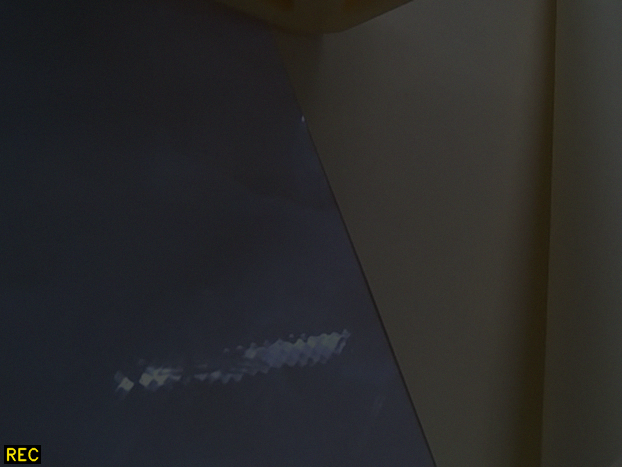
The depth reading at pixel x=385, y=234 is 8 centimeters.
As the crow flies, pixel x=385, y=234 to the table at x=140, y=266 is 4 centimeters.
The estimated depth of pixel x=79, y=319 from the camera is 6 centimeters.
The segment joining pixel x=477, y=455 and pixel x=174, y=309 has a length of 5 centimeters.
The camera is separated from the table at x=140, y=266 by 7 centimeters.
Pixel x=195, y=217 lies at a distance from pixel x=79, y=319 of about 2 centimeters.
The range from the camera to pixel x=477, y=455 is 8 centimeters.
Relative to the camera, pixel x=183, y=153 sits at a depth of 7 centimeters.
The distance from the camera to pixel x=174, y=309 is 7 centimeters.
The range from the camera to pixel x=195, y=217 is 7 centimeters.
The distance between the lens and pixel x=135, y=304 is 7 centimeters.
